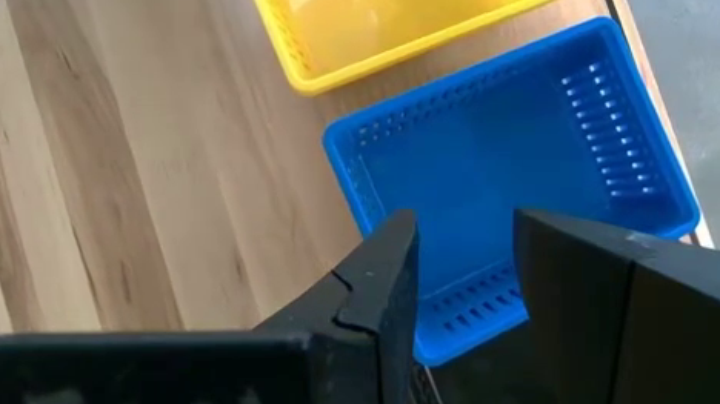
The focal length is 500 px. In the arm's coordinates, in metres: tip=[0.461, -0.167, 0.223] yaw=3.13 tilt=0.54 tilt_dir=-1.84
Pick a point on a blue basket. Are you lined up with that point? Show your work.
Blue basket: at (513, 172)
Spot straight below the gripper: (385, 224)
Offset right in the image ≈ 0.081 m
Offset up in the image ≈ 0.034 m
Image right, in the arm's axes = (cos(yaw), sin(yaw)) = (cos(3.13), sin(3.13)) = (-1.000, 0.012)
Image up, in the arm's axes = (-sin(yaw), cos(yaw)) = (-0.012, -1.000)
Move = offset right * image right + offset up * image up = 0.081 * (-1.000, 0.012) + 0.034 * (-0.012, -1.000) = (-0.081, -0.033) m
Target = tip + move = (0.461, -0.167) + (-0.081, -0.033) = (0.380, -0.200) m
Length of the move = sqrt((-0.081)^2 + (-0.033)^2) = 0.087 m
Lined up (within 0.02 m)? 0.087 >= 0.02, so no
